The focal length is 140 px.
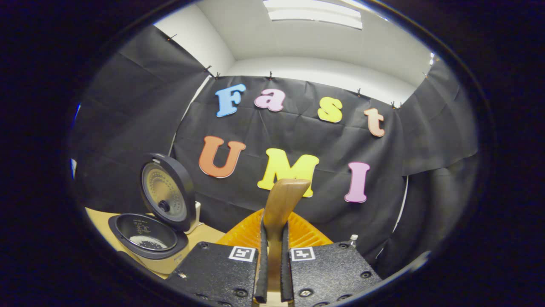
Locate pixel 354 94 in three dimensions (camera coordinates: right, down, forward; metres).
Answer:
(0.716, -0.619, 0.908)

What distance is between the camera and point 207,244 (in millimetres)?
60

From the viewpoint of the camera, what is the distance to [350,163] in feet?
2.558

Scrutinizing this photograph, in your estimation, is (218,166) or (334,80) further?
(334,80)

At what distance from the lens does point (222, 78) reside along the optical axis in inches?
39.96

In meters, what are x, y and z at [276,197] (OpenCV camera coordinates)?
(0.002, 0.033, 0.094)

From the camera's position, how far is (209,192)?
782 millimetres

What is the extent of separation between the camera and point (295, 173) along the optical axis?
0.823 meters

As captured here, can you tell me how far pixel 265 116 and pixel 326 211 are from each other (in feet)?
2.681

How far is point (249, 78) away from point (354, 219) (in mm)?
1474

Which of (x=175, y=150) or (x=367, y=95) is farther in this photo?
(x=367, y=95)

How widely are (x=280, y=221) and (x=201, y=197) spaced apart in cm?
85.7

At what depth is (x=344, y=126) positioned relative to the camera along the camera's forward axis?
0.859 metres

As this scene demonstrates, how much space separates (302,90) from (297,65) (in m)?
0.802

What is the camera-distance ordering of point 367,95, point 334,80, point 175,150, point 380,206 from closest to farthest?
1. point 380,206
2. point 175,150
3. point 367,95
4. point 334,80

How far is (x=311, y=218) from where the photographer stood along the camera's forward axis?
2.382ft

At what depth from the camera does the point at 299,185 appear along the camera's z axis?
0.092 m

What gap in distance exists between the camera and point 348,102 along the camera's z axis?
893 mm

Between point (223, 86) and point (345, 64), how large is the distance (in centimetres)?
153.6

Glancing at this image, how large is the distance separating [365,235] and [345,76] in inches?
65.05

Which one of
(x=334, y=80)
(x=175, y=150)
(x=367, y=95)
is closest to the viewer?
(x=175, y=150)

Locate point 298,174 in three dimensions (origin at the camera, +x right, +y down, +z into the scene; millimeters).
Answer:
(156, 125, 820)
